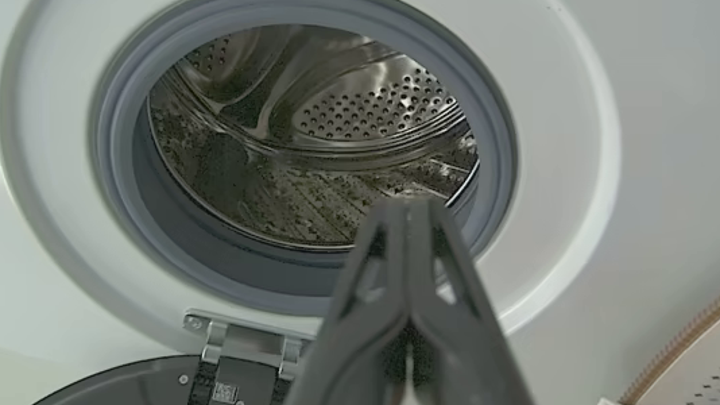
What is the distance between the camera and the point at (565, 396) (inches)? No need to be exact. -> About 28 inches.
Work out which of the point at (692, 83) and the point at (557, 219) is closer to the camera. -> The point at (692, 83).
Work out how far the point at (375, 18) is from the camera's viewpoint. I need it in inches. No need to be exact. -> About 18 inches.
For this image, determine the depth of the point at (126, 312). I need it in inches. No need to be exact. -> About 26 inches.
Need the camera-distance difference: the point at (153, 197) minus the point at (634, 130). I need it in inches. No need to be exact. -> About 5 inches.
How far is the point at (634, 130) from the point at (126, 312) (inches)? No need to be exact. -> About 19 inches.
If I drew a straight line from the point at (375, 18) to the point at (692, 83), how long would it be (inches)? No need to be exact. -> About 9 inches.
